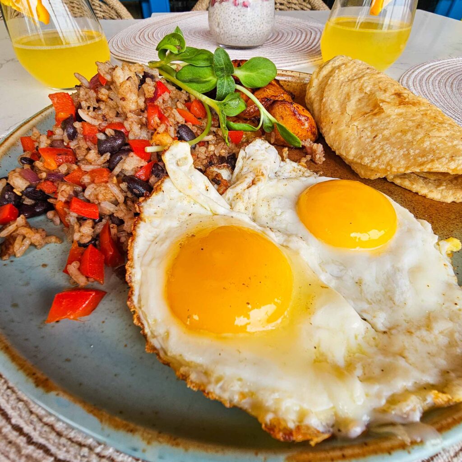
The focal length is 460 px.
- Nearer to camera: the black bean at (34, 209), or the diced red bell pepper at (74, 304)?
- the diced red bell pepper
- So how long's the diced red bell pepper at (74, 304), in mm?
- approximately 20 mm
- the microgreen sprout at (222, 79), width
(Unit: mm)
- approximately 52 mm
